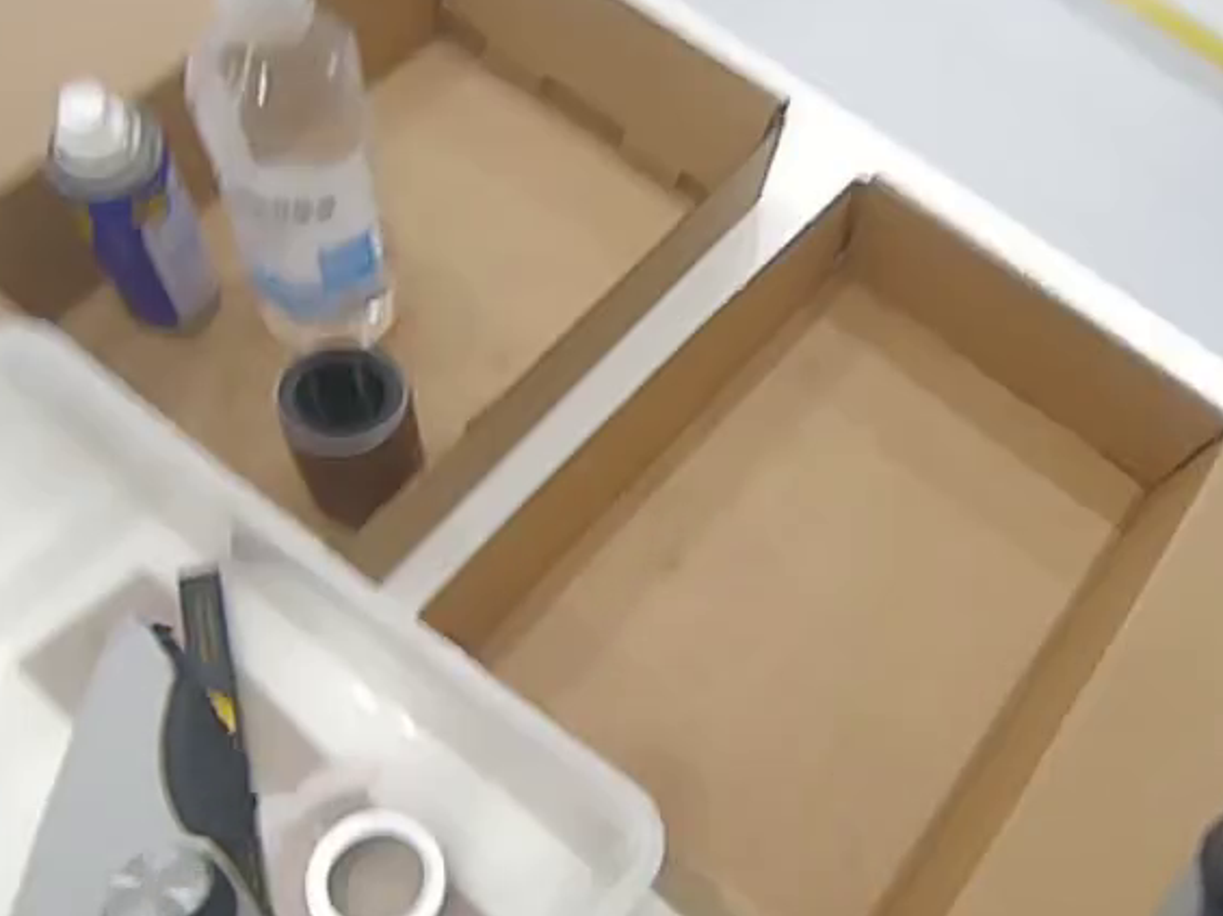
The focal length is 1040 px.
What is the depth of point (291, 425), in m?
0.386
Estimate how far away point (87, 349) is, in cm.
45.8
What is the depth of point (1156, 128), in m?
1.919
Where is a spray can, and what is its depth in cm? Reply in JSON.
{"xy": [109, 154], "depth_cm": 38.2}
